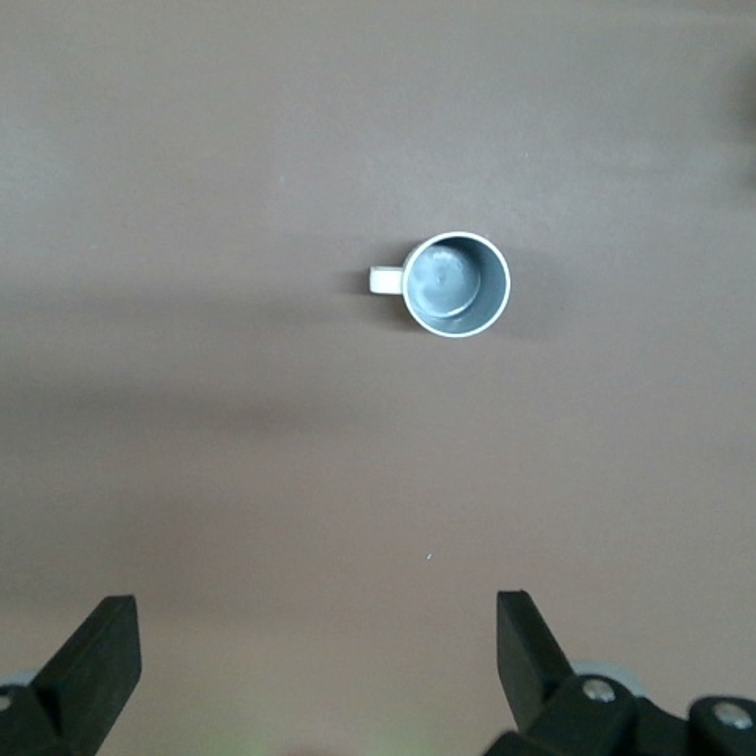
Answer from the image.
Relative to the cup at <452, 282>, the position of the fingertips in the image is lower.
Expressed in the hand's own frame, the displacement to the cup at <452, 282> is 10.0 centimeters to the right, 10.3 centimeters up and 41.2 centimeters forward.
